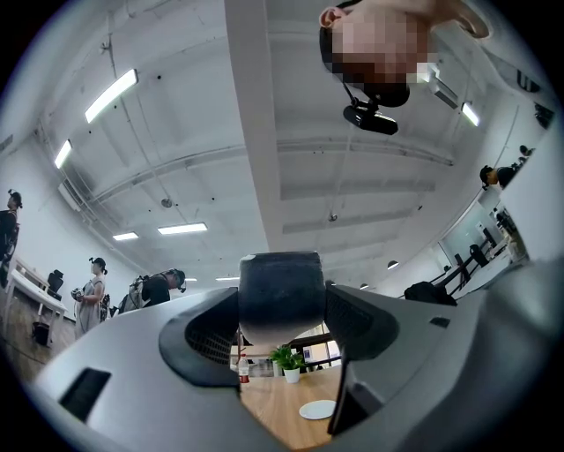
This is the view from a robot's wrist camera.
distance camera to the spot at pixel (213, 221) (m) ... 3.7
the spot at pixel (273, 219) depth (from camera) (m) ... 1.5
depth of the spot at pixel (273, 147) (m) ... 0.9
the spot at pixel (356, 131) camera depth (m) ... 2.0
the spot at pixel (295, 145)–the spot at pixel (213, 199) distance (m) ... 2.3
